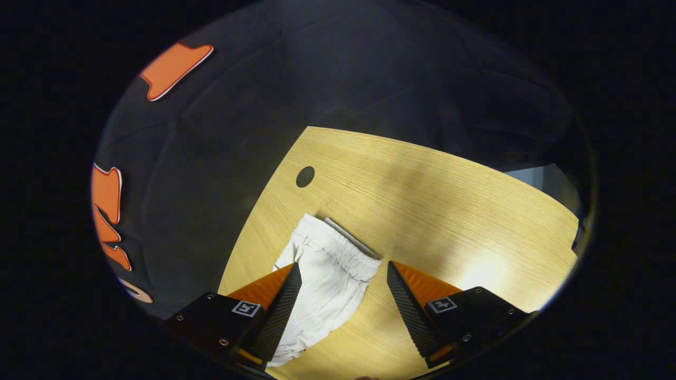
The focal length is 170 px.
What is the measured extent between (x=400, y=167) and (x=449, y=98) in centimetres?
50.7

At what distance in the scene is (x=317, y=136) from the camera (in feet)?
1.440

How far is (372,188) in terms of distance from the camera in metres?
0.267

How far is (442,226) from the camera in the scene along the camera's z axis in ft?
0.600

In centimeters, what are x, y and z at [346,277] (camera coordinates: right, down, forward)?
(1.1, 13.1, 20.8)

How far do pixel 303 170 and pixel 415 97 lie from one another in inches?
19.51

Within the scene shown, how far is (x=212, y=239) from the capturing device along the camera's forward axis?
38.8cm

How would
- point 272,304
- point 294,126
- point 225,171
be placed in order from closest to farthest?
point 272,304 < point 225,171 < point 294,126

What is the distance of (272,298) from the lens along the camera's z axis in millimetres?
80

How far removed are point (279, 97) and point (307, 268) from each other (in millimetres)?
441

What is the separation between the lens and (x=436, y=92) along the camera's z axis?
1.430 ft

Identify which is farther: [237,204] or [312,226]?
[237,204]

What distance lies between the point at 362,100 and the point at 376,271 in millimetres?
547

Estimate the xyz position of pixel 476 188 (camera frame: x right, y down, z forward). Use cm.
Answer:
(18.8, -0.9, 17.5)

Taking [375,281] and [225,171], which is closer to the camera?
[375,281]

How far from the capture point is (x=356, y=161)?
314mm

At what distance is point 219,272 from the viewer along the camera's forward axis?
0.422 meters

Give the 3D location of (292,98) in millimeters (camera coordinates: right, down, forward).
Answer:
(-125, -293, 378)

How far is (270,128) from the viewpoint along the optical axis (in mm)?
395

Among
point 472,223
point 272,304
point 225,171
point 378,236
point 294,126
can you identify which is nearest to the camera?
point 272,304

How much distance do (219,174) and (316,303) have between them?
390 millimetres

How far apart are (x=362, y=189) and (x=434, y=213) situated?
0.125 meters

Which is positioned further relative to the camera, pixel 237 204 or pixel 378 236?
pixel 237 204
